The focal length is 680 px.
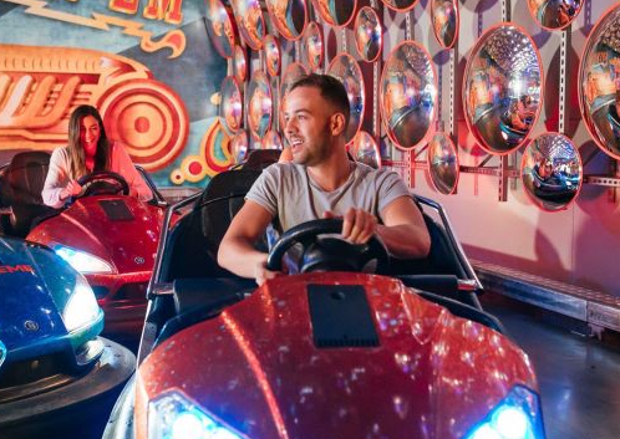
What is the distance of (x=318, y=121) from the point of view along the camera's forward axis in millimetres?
1501

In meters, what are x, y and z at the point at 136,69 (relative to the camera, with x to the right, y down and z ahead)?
(-1.86, -1.61, 7.15)

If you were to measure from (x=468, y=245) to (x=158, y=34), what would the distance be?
4745 millimetres

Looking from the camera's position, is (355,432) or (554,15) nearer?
(355,432)

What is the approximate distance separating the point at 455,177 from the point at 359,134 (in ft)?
3.64

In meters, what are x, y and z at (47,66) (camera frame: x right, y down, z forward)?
(-2.70, -1.58, 6.85)

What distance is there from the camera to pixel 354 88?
448 centimetres

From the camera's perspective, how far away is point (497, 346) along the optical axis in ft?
3.09

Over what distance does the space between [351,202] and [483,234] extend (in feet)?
7.30

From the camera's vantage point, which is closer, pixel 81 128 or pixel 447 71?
pixel 81 128

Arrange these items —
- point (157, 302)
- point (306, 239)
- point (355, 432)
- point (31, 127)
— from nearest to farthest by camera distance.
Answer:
point (355, 432) → point (306, 239) → point (157, 302) → point (31, 127)

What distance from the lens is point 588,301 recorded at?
2684 mm

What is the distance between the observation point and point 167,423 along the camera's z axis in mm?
823

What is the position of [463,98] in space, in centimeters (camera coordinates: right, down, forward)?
(74, -58, 330)

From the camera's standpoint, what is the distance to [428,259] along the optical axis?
1536 mm

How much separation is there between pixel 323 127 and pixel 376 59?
2.83 metres

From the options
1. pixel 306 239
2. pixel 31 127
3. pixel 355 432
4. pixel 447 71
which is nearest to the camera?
pixel 355 432

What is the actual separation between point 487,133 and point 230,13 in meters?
4.22

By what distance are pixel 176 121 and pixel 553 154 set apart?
203 inches

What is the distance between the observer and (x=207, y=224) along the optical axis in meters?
1.67

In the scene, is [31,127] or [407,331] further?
[31,127]

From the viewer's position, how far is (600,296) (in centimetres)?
273

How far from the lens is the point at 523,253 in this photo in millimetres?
3344
